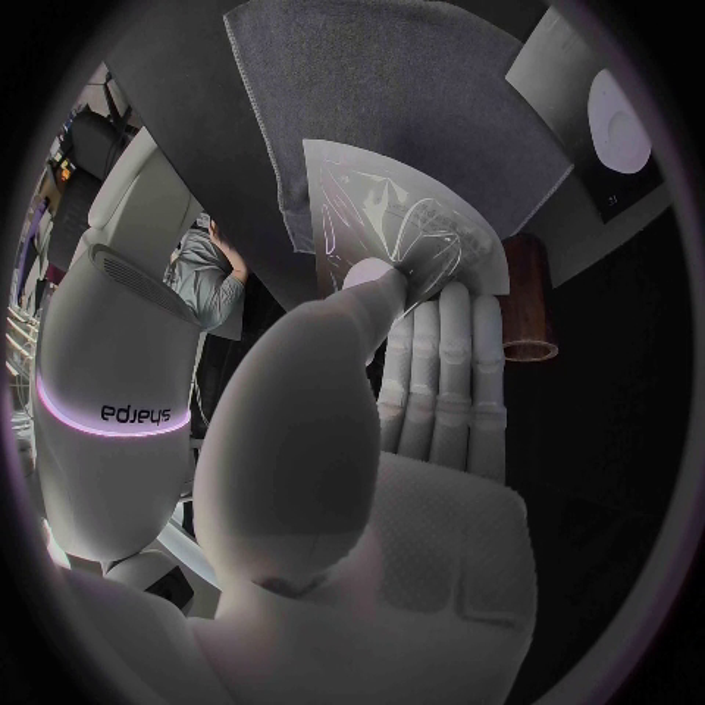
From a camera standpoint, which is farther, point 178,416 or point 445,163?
point 178,416

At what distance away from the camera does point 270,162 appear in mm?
181

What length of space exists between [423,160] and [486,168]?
61mm

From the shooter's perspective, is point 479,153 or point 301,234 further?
point 301,234

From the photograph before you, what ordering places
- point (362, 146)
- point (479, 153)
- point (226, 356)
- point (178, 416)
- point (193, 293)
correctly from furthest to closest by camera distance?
point (226, 356) > point (193, 293) > point (178, 416) > point (362, 146) > point (479, 153)

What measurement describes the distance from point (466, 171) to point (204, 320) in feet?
3.983

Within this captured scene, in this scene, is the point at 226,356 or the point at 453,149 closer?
the point at 453,149

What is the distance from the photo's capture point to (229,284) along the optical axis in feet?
3.189

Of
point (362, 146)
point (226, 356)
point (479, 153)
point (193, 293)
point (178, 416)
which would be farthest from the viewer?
point (226, 356)

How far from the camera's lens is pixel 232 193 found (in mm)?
229

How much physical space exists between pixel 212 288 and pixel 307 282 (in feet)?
2.698

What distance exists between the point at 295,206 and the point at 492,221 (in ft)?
0.794

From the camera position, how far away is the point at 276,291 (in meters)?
0.567

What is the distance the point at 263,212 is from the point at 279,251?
0.102 metres

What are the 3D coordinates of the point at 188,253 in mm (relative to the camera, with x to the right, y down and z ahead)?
(-947, -458, 842)

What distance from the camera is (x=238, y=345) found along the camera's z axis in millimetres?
1469

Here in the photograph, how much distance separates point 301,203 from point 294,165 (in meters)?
0.045

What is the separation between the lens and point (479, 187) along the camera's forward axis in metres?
0.148

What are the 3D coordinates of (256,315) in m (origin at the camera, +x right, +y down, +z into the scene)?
(-0.797, -0.250, 1.480)

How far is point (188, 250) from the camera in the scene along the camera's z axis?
0.845m

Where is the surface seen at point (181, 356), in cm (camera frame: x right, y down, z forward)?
(-25.1, 0.3, 22.2)

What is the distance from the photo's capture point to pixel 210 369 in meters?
1.482

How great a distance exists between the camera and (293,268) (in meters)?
0.416
